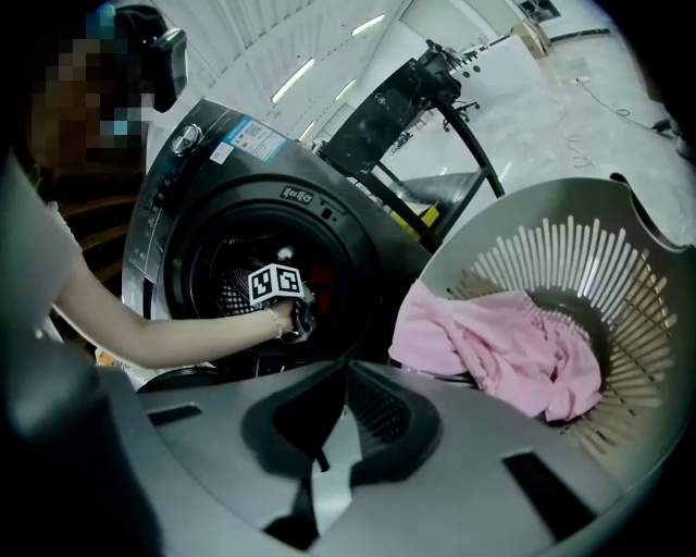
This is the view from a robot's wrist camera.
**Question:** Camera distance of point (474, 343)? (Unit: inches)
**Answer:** 9.3 in.

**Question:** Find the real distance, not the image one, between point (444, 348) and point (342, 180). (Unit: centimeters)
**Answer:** 35.4 cm.

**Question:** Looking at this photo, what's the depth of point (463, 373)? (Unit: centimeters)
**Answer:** 24.2 cm.

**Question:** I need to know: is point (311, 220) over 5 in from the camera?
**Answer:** Yes.

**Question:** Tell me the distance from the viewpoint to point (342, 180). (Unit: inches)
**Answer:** 11.7 in.

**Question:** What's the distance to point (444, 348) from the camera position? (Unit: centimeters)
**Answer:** 22.3 cm.

